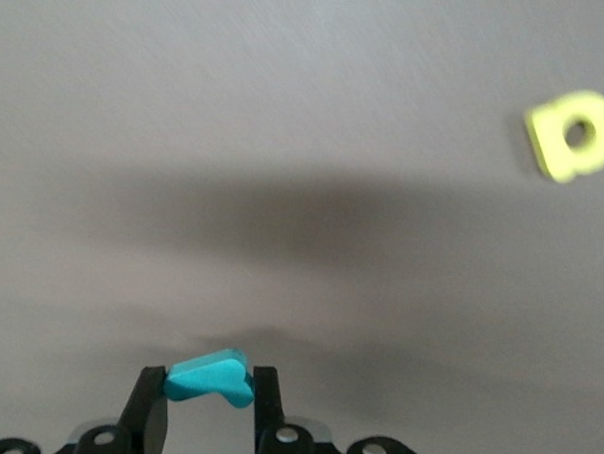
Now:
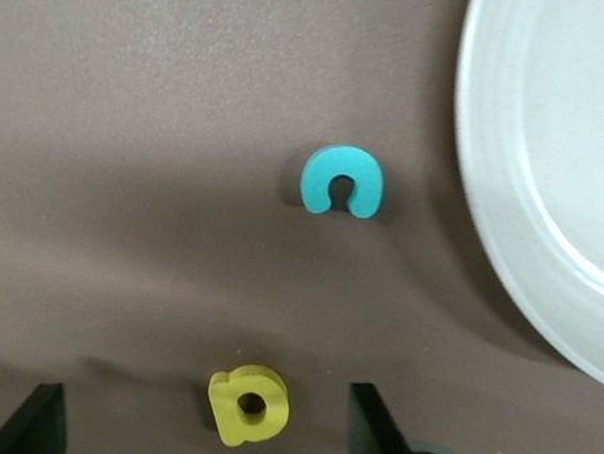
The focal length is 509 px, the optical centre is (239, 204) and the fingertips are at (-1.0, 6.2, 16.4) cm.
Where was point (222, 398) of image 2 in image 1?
[548, 126]
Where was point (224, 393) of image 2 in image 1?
[549, 121]
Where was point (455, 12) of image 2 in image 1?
out of view
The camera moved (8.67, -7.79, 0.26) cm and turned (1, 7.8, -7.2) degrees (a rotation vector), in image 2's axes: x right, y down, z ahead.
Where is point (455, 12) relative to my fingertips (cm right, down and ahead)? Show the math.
Match in image 1: out of view, so can't triangulate
Depth by eye ≈ 15.3 cm
Right of the camera = (x - centre x) × depth / focal length = (455 - 239) × 15.3 / 509 = 6.5 cm
Down from the camera = (y - centre y) × depth / focal length = (12 - 204) × 15.3 / 509 = -5.8 cm
From the fingertips = (right, down, depth) - fingertips = (6.5, -5.8, 15.3) - (-1.0, 6.2, 16.4) = (7.5, -12.0, -1.1) cm
Between the fingers? no
